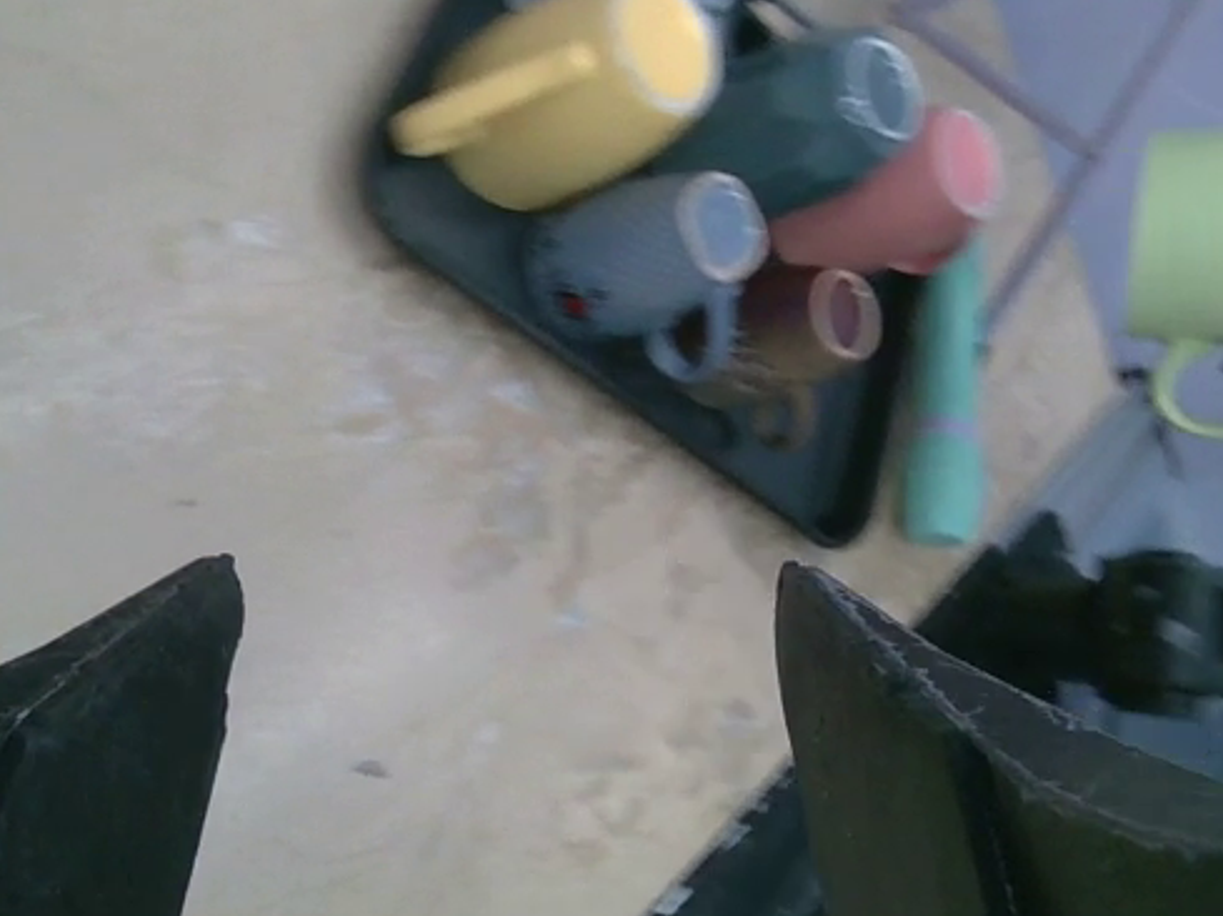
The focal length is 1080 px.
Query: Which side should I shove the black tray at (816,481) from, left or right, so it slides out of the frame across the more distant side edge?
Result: right
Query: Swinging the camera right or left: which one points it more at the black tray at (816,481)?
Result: right
